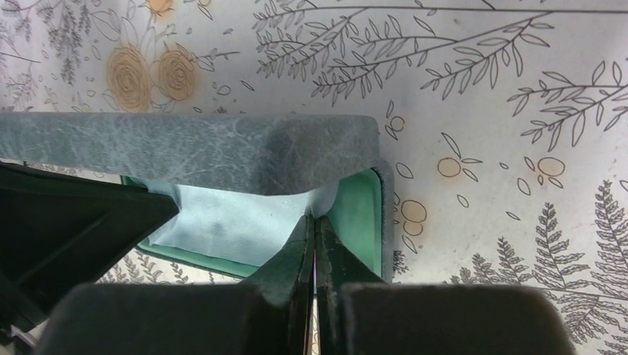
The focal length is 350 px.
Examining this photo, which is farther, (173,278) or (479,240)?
(173,278)

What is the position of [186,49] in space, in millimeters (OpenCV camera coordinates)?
(-66, -66, 182)

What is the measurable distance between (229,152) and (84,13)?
196 mm

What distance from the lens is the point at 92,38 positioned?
0.701ft

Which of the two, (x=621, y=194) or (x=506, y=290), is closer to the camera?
(x=506, y=290)

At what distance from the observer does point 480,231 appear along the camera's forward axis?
0.138 metres

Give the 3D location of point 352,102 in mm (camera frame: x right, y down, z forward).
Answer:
(16, -32, 148)

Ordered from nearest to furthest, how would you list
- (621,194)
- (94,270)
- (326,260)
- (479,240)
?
1. (326,260)
2. (621,194)
3. (479,240)
4. (94,270)

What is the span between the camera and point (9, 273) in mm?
146

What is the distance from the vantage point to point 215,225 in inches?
7.82

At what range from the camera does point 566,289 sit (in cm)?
12.9

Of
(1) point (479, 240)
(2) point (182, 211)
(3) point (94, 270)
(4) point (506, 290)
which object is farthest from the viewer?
(2) point (182, 211)

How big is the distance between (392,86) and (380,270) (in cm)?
8.1

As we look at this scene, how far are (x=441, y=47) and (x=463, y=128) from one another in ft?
0.100

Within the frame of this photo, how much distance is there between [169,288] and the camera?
0.033 m

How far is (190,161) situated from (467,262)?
0.380ft

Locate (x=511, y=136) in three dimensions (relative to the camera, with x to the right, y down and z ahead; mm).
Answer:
(70, -15, 124)

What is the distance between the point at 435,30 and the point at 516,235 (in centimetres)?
8.2

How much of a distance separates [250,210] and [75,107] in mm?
157

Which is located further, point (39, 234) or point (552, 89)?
point (39, 234)

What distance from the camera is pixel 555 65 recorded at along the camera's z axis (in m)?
0.112

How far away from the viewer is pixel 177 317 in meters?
0.031

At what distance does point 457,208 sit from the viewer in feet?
0.459
